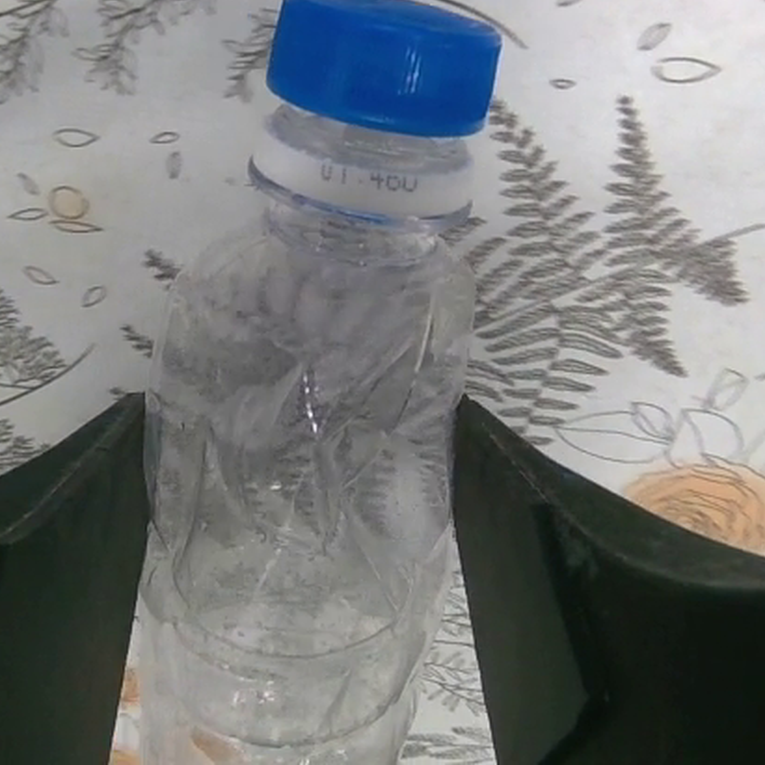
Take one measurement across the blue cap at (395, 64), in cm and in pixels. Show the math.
True size ≈ 2.8 cm
Edge pixels: (275, 40), (492, 84)
Size in pixels = sqrt((492 - 275)^2 + (84 - 40)^2) = 221 px
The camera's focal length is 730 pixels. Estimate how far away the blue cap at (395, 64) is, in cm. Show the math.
Distance from the camera = focal length * true size / size in pixels = 730 * 2.8 / 221 = 9.2 cm
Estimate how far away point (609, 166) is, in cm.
13.3
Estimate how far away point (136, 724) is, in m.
0.237
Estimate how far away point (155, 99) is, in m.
0.136
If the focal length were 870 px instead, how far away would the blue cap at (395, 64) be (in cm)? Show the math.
Distance from the camera = focal length * true size / size in pixels = 870 * 2.8 / 221 = 11.0 cm
